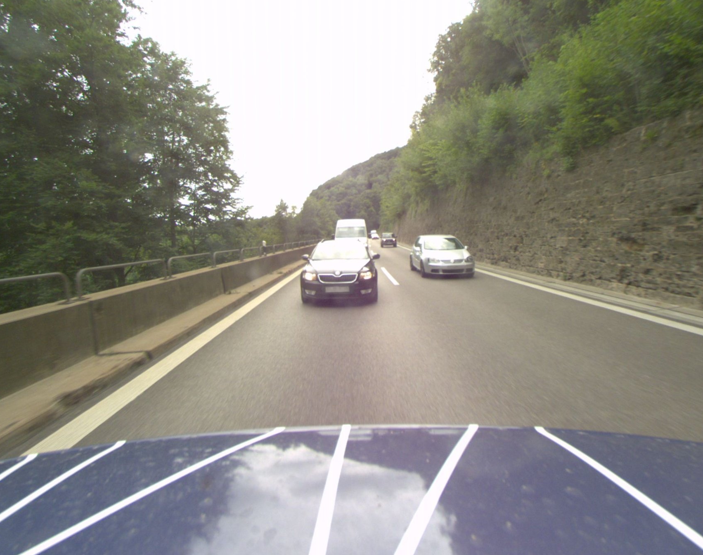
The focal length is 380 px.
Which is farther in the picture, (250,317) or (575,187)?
(575,187)

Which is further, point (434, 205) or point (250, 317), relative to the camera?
point (434, 205)

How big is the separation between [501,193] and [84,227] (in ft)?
61.9

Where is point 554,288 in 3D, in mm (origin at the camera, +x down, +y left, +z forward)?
(245, -5463, 10277)

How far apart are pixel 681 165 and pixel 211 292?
10268mm

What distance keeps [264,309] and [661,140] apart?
9.49 meters

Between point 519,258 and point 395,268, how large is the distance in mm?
5158

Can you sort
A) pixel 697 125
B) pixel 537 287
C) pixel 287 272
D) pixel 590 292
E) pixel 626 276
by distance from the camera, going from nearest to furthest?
1. pixel 697 125
2. pixel 626 276
3. pixel 590 292
4. pixel 537 287
5. pixel 287 272

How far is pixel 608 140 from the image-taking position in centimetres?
964

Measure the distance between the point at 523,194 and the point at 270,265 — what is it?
10.4 metres

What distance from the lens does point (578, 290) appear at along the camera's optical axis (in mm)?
9687

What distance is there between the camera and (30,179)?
590 inches

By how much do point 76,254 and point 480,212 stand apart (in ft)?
60.2

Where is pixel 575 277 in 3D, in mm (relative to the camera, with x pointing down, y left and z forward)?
(-25, -5974, 10157)

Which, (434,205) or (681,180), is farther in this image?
(434,205)

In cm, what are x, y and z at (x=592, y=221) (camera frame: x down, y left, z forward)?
(-151, -638, 989)

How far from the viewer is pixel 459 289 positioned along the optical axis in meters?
10.6

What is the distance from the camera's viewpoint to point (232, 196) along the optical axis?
2610 cm

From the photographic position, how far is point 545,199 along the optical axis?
12584mm

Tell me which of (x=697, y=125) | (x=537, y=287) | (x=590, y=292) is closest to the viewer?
(x=697, y=125)

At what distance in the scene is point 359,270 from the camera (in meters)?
9.49

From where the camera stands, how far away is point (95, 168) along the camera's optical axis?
59.0 ft

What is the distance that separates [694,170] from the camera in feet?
23.2
